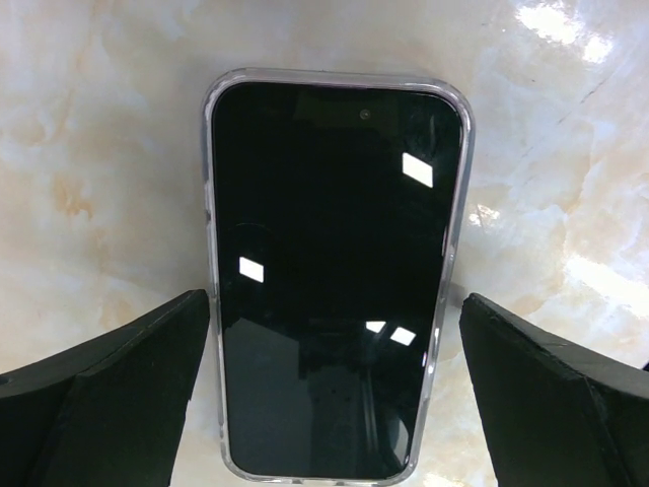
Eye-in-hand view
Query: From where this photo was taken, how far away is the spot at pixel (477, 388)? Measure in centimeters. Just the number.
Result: 12.8
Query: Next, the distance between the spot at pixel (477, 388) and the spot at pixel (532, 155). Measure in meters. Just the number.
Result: 0.072
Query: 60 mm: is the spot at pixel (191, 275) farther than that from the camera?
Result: yes
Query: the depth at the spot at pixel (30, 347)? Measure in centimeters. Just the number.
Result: 16.2
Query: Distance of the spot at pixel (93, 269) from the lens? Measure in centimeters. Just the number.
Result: 15.0
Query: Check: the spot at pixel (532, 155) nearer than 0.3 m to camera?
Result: yes
